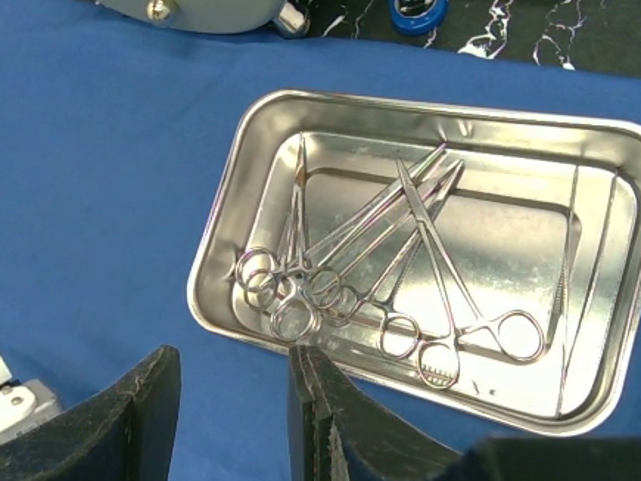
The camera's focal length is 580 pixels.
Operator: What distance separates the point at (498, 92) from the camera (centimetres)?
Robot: That's 37.2cm.
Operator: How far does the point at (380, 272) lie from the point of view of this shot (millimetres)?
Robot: It's about 364mm away.
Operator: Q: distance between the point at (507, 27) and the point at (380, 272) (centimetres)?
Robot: About 17.6cm.
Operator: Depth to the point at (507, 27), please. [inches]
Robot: Its depth is about 15.4in.
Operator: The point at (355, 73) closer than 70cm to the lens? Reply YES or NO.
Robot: YES
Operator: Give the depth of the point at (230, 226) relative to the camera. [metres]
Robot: The depth is 0.382m.
